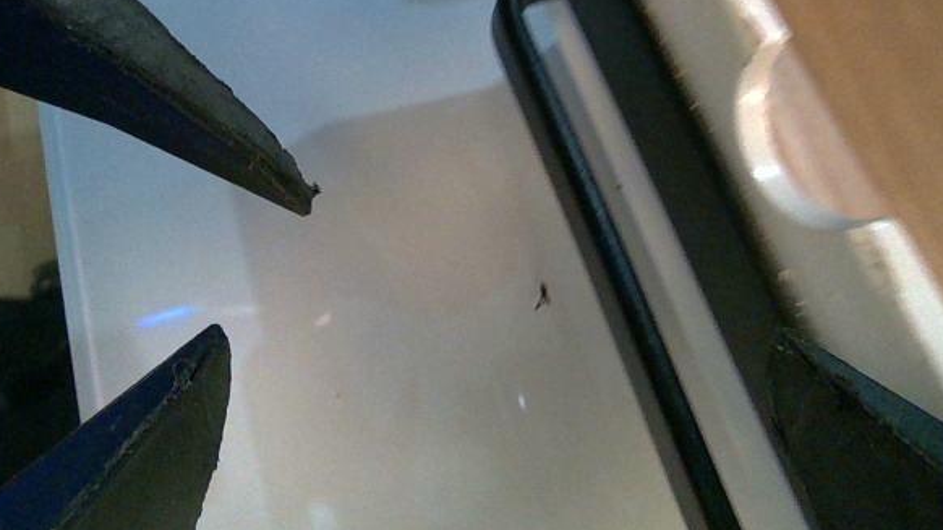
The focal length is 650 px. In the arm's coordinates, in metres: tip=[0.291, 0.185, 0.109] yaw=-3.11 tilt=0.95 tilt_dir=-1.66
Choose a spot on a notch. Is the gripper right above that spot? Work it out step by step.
Notch: at (797, 148)
Where the gripper would land: (375, 437)
Error right in the picture ≈ 0.118 m
Error up in the picture ≈ 0.081 m
Picture right, in the arm's axes = (cos(yaw), sin(yaw)) = (cos(-3.11), sin(-3.11)) = (-1.000, -0.032)
Picture up, in the arm's axes = (-sin(yaw), cos(yaw)) = (0.032, -1.000)
Move = error right * picture right + error up * picture up = 0.118 * (-1.000, -0.032) + 0.081 * (0.032, -1.000) = (-0.115, -0.085) m
Goal = tip + move = (0.291, 0.185) + (-0.115, -0.085) = (0.176, 0.100) m
Distance to move = sqrt((-0.115)^2 + (-0.085)^2) = 0.143 m
Lined up (within 0.02 m)? 0.143 >= 0.02, so no
